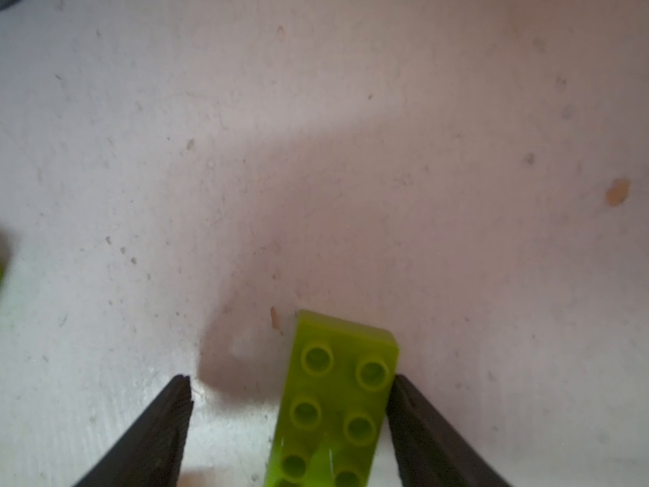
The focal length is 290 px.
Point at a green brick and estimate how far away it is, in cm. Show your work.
Pixel: (343, 359)
Edge pixels: (282, 398), (383, 418)
Apparent size = sqrt((383 - 282)^2 + (418 - 398)^2) = 103 px
Actual size ≈ 3.0 cm
Distance = focal length * actual size / apparent size = 290 * 3.0 / 103 = 8.4 cm
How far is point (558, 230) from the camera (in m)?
0.089
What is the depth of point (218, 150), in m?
0.096
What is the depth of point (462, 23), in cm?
8.7
